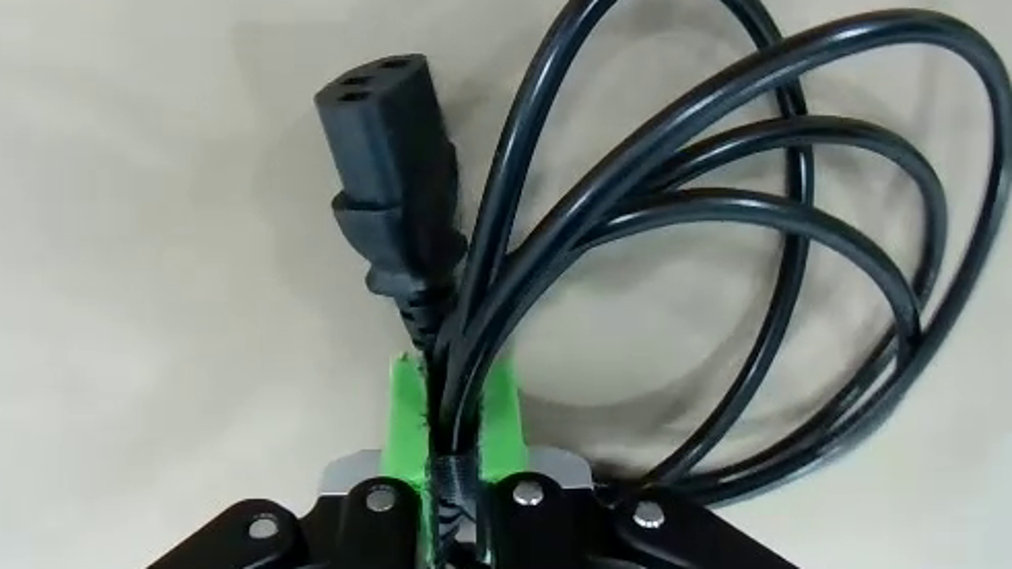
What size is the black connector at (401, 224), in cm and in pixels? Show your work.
Real size ≈ 5.4 cm
Edge pixels: (375, 63), (421, 348)
Size in the image = √((421 - 375)² + (348 - 63)²) = 289 px
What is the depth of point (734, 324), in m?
0.173
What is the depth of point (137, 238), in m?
0.152
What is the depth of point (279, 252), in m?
0.156
